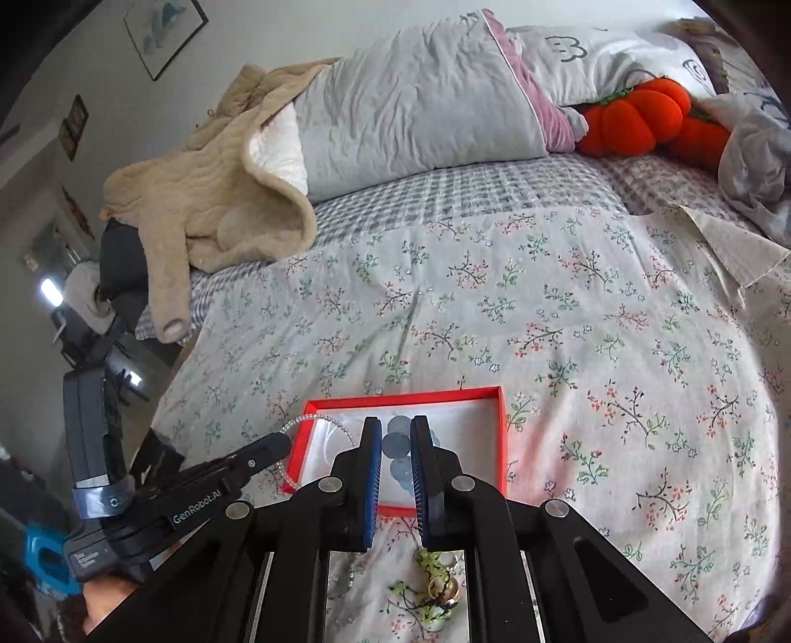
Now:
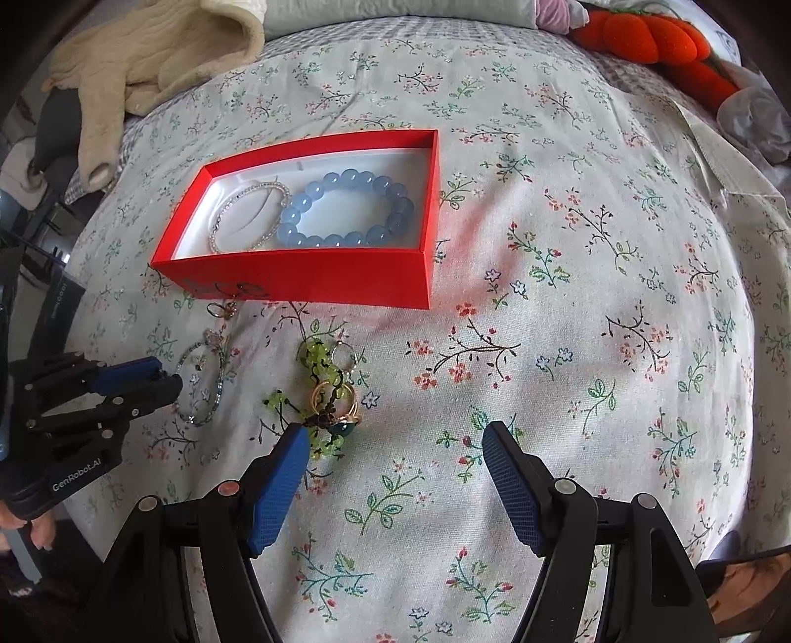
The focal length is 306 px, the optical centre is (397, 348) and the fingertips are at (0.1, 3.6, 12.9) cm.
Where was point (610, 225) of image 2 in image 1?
[641, 406]
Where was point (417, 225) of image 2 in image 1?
[494, 466]
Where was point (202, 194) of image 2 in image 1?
[312, 427]
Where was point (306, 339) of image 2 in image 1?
[419, 547]
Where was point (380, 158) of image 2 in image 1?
[459, 410]
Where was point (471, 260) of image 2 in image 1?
[534, 476]
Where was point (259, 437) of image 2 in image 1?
[387, 610]
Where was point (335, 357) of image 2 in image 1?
[442, 559]
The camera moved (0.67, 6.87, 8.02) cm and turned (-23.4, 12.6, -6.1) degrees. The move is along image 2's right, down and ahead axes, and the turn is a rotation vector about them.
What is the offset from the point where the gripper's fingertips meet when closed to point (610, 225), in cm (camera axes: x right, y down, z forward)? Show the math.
In image 1: (641, 406)
Lens distortion: too large to triangulate
Estimated depth: about 17.3 cm
Right of the camera: about 15.9 cm
Down from the camera: about -9.1 cm
Offset = (right, down, depth) - fingertips = (15.9, -9.1, 17.3) - (0.1, 3.6, 12.9) = (15.8, -12.7, 4.4) cm
Would the fingertips close on that exact spot? no
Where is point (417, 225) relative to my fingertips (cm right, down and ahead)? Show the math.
In image 1: (494, 466)
Lens distortion: too large to triangulate
Estimated depth: about 13.8 cm
Right of the camera: about 1.0 cm
Down from the camera: about -5.9 cm
Offset = (right, down, depth) - fingertips = (1.0, -5.9, 13.8) - (0.1, 3.6, 12.9) = (0.9, -9.5, 0.9) cm
Would the fingertips close on that exact spot? no
